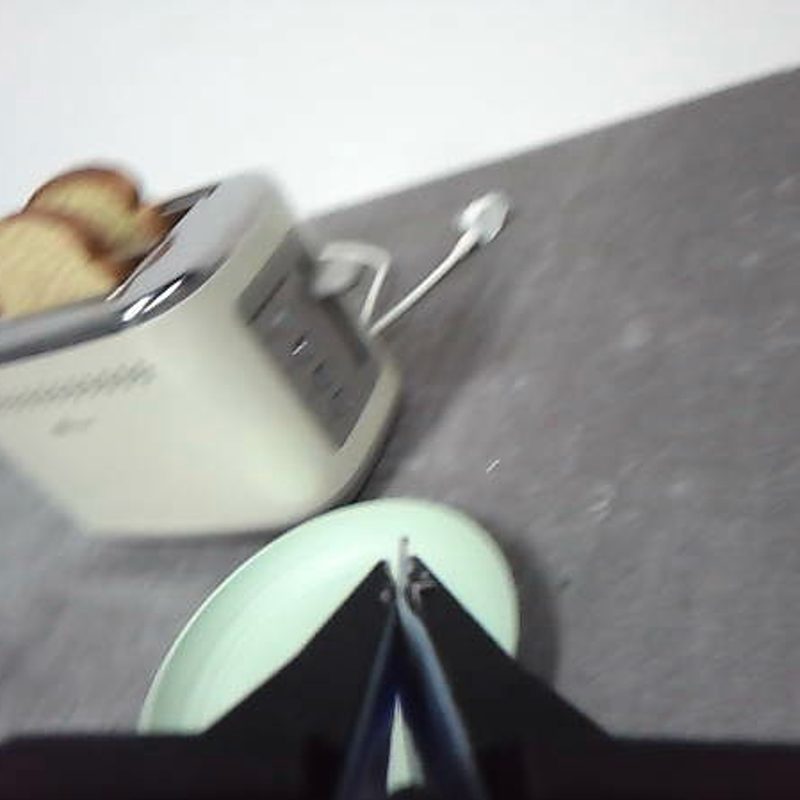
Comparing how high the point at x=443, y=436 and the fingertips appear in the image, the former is higher.
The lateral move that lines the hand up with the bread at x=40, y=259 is 201 millimeters to the left.
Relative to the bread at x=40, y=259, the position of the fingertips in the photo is lower.
